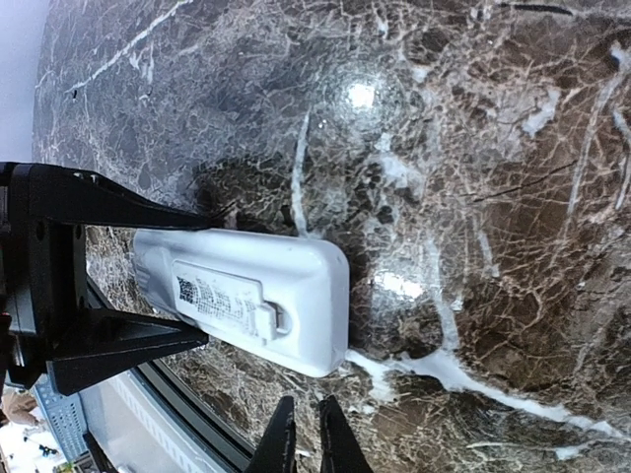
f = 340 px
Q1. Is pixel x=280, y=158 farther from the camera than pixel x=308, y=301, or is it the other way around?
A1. pixel x=280, y=158

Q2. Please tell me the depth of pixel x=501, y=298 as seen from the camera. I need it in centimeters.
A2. 8.6

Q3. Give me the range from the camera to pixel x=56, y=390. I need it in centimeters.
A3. 10.8

